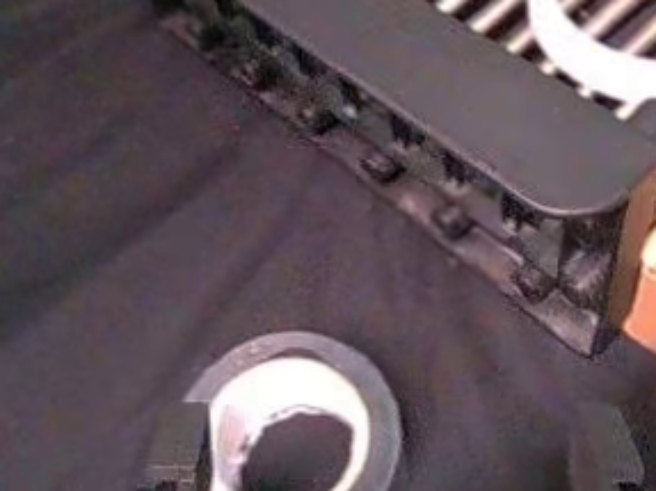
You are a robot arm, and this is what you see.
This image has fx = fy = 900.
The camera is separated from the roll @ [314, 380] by 0.251 metres.
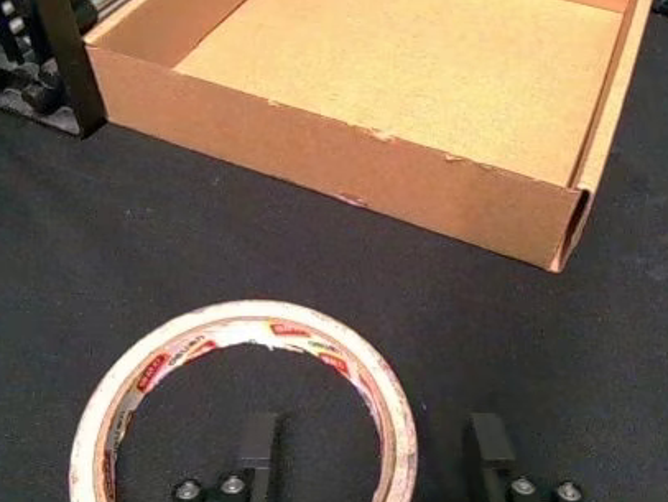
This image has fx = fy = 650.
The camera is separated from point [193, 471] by 0.182 metres.
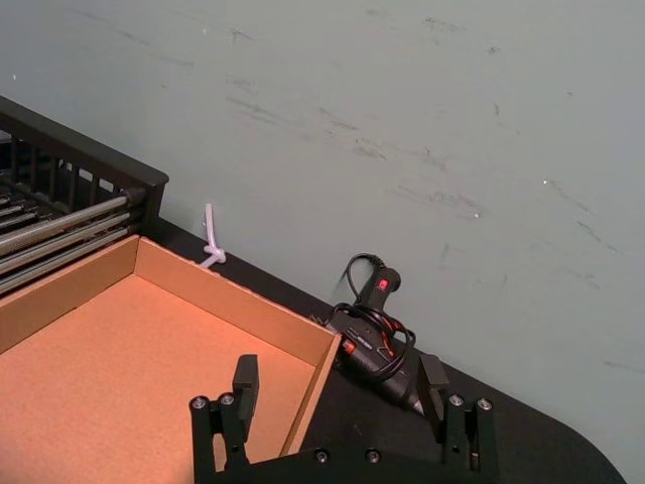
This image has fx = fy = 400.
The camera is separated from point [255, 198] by 0.430 metres.
